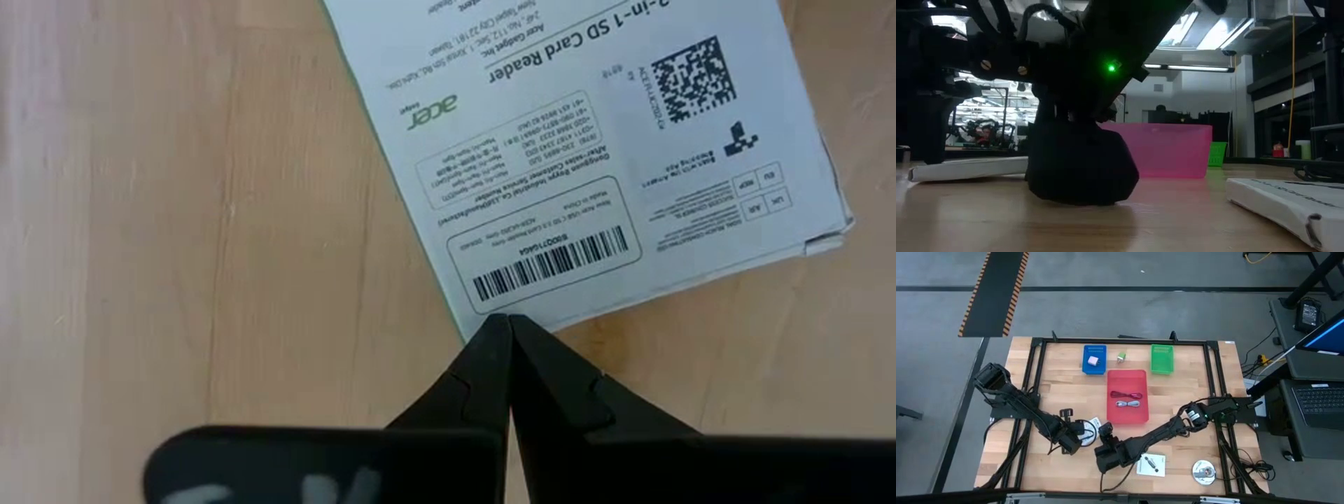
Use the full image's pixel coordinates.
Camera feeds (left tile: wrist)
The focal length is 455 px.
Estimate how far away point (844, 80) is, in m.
0.10
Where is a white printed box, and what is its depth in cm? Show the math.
Location: (615, 155)
Endpoints: (396, 177), (796, 60)
Apparent size = √((796 − 396)² + (177 − 60)²) = 417 px
True size ≈ 8.4 cm
Distance = focal length × true size ÷ apparent size = 455 × 8.4 ÷ 417 = 9.2 cm
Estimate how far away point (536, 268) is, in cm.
9.9
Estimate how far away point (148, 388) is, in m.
0.14
